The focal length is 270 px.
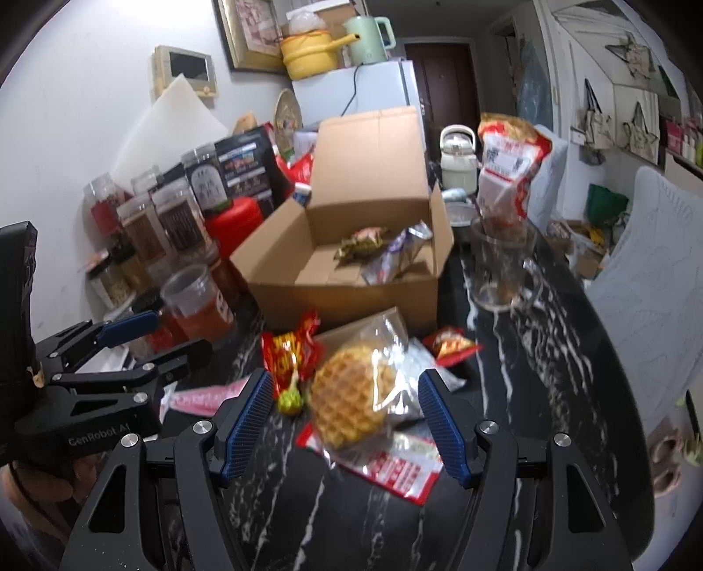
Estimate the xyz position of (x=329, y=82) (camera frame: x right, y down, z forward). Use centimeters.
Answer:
(-6.9, -89.4, 85.0)

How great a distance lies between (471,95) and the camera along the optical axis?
8.587ft

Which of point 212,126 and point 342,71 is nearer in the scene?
point 212,126

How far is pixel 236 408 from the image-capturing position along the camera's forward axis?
0.086 meters

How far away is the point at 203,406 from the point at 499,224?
44.9 cm

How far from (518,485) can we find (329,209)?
0.509m

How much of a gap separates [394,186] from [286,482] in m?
0.476

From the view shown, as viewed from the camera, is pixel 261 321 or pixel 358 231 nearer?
pixel 261 321

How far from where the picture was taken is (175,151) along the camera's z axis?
0.450 meters

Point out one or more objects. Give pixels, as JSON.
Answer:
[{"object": "glass mug", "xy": [505, 268]}]

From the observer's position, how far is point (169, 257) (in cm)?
35.5

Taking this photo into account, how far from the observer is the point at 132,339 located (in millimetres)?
168

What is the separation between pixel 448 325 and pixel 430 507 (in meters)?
0.221

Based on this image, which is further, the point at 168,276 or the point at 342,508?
the point at 168,276

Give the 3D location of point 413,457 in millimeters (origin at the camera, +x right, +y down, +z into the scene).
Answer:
(60, 140, 207)

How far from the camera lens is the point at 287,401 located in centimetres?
26.3

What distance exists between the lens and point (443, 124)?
304.3 centimetres

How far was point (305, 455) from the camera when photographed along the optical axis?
235 mm
